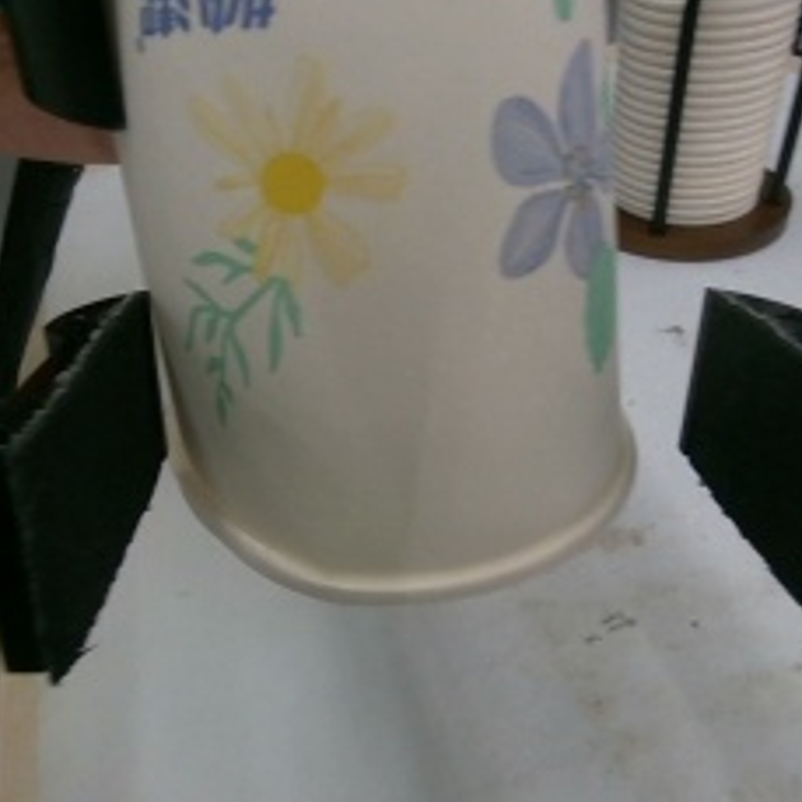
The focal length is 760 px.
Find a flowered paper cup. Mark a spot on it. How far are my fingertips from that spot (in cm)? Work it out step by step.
Where the fingertips would meet: pixel (423, 425), depth ≈ 11.2 cm
Flowered paper cup: pixel (365, 145), depth ≈ 7.9 cm
Forward = object depth − fingertip depth = 7.9 − 11.2 = -3.3 cm
Right of the fingertips ≈ -0.9 cm
Down from the fingertips ≈ -3.1 cm
Total distance = √(forward² + right² + down²) = √((-3.3)² + (-0.9)² + (-3.1)²) = 4.6 cm
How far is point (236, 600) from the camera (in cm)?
23.5
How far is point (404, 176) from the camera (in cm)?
8.0
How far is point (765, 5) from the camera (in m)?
0.300
